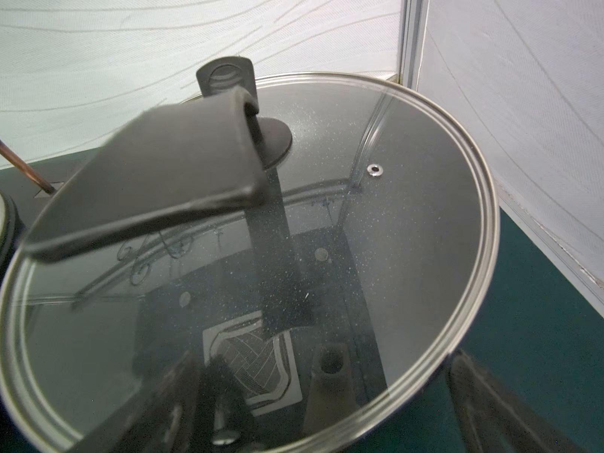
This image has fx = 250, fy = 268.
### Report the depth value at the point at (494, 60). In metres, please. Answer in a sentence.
From the lens, the point at (494, 60) is about 0.270 meters away.

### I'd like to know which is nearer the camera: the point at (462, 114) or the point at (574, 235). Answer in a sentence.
Of the point at (462, 114) and the point at (574, 235), nearest the camera position is the point at (574, 235).

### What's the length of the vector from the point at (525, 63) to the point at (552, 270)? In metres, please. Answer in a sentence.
A string stretched from the point at (525, 63) to the point at (552, 270) would measure 0.187 meters.

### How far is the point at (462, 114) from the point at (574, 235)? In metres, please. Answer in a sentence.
A string stretched from the point at (462, 114) to the point at (574, 235) would measure 0.195 meters.

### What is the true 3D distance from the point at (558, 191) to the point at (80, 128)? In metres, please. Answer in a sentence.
The point at (558, 191) and the point at (80, 128) sit about 0.676 meters from each other.

